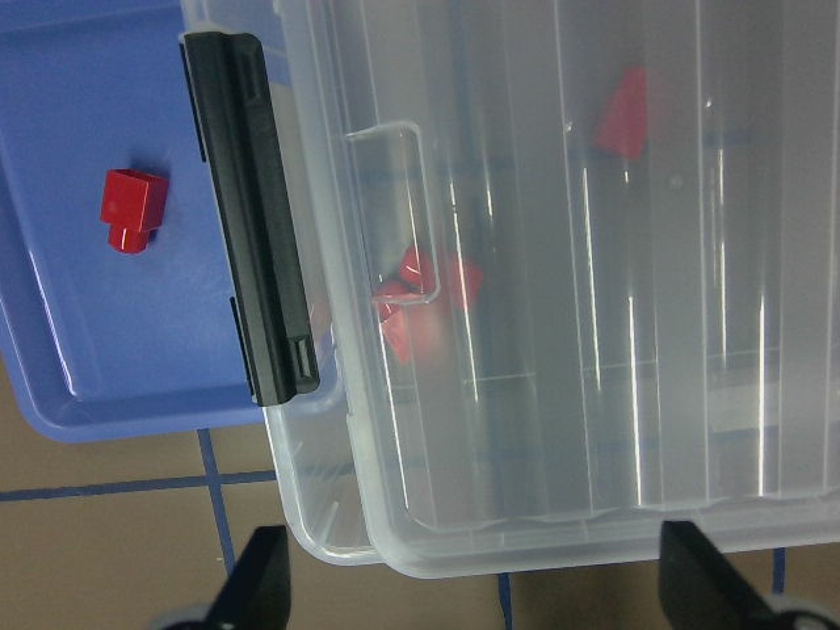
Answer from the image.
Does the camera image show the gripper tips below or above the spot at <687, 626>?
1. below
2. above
2. above
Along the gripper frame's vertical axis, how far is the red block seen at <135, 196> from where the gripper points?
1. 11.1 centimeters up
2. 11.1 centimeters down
1. 11.1 centimeters up
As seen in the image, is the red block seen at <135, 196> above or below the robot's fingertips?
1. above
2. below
1. above
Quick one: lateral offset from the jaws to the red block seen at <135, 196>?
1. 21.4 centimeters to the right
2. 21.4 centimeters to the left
2. 21.4 centimeters to the left
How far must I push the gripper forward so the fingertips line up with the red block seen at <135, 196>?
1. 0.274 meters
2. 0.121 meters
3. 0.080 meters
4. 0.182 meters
1. 0.274 meters
